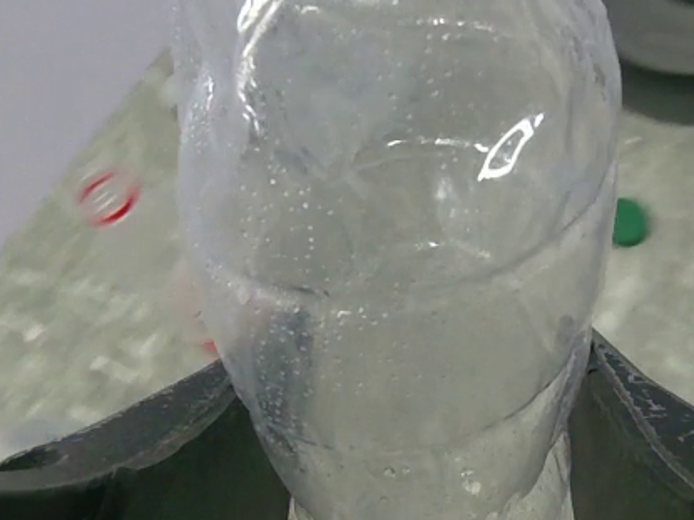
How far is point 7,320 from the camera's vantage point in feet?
2.20

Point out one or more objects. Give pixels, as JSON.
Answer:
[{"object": "clear bottle", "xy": [398, 228]}]

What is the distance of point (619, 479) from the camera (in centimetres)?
9.3

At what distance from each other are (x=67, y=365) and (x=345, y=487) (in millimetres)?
591

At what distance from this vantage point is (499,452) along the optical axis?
0.09 metres

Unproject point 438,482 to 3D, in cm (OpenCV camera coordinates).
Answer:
(1.1, 2.6, 8.4)

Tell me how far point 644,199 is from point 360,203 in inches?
20.42

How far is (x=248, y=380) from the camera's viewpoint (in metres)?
0.11

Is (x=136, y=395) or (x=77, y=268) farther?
(x=77, y=268)

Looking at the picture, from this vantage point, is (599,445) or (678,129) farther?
(678,129)

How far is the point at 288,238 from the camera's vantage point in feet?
0.27

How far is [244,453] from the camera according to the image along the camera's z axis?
0.341 ft

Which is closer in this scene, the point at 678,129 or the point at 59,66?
the point at 678,129

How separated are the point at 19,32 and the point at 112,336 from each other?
274 millimetres

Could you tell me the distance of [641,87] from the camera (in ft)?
1.93

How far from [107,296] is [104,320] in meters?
0.02

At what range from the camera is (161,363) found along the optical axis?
0.60 m

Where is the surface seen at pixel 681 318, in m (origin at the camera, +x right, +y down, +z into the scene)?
(0.241, 0.043, 0.490)
